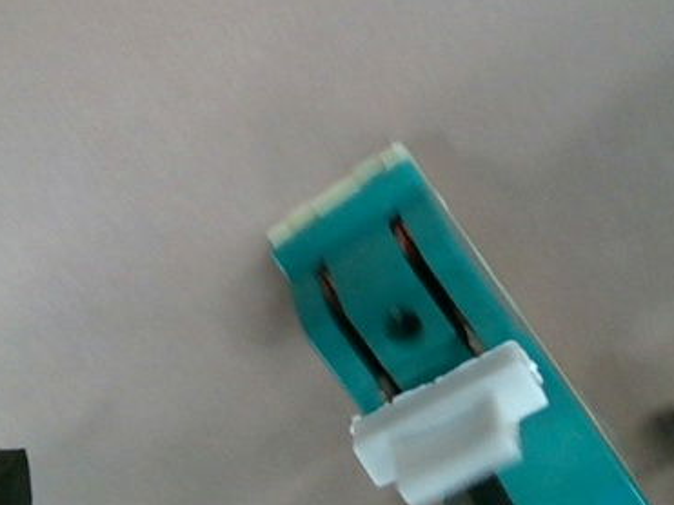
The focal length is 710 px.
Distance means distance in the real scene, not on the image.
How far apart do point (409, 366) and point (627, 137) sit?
0.300 feet

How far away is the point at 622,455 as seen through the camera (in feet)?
0.723

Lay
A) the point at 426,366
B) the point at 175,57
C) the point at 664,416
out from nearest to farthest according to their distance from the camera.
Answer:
the point at 426,366
the point at 175,57
the point at 664,416

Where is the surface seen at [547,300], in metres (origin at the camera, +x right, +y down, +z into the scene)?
(0.060, 0.013, 0.207)

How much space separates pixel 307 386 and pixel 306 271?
0.052m

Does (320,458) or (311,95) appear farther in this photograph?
(320,458)

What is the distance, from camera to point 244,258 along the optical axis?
0.680ft

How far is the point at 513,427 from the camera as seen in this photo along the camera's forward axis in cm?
14.6

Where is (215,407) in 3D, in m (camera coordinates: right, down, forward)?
(-0.038, 0.048, 0.220)

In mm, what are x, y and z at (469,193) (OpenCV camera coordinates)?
(37, -17, 200)

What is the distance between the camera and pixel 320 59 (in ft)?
0.630

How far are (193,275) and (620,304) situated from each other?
0.124 m

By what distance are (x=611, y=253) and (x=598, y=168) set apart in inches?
0.98

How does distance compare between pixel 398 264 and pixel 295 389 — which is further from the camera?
pixel 295 389

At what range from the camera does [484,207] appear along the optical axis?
20.1cm

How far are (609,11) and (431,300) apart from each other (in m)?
0.095

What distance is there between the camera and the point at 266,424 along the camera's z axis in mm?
220

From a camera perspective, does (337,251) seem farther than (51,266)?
No

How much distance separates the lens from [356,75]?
19.3 centimetres

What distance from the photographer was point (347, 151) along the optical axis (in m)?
0.198

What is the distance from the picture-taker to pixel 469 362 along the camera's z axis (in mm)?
159

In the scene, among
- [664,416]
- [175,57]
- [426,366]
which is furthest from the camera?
[664,416]

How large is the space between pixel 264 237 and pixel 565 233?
8.5 cm
